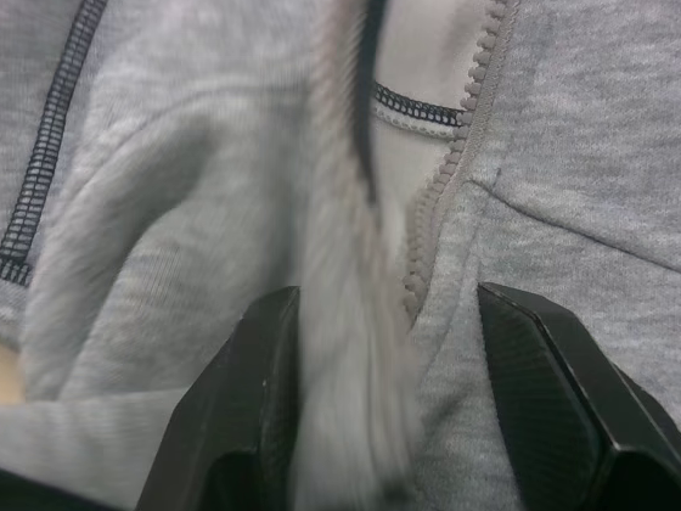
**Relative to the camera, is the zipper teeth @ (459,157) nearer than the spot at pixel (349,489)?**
no

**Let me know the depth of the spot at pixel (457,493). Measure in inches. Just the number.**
3.3

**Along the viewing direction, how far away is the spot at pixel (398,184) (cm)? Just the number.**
10.2

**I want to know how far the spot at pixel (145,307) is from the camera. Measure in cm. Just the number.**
8.4

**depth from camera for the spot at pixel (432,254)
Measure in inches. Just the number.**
3.8

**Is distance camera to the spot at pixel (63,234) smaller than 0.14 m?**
yes

